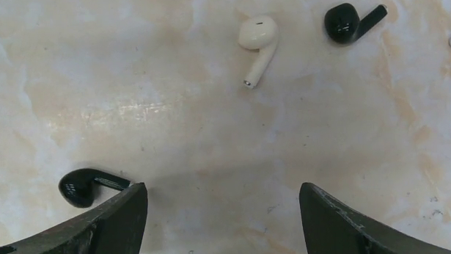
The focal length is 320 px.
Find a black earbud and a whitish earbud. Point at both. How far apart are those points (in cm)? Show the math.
Black earbud: pixel (345, 27), depth ≈ 14.2 cm
Whitish earbud: pixel (258, 36), depth ≈ 13.9 cm
Difference across the image ≈ 4.0 cm
Depth difference = 14.2 - 13.9 = 0.3 cm
Straight-line distance = √(difference across the image² + depth difference²) = √(4.0² + 0.3²) = 4.0 cm
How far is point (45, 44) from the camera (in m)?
0.145
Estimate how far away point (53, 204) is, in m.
0.153
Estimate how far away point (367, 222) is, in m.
0.098
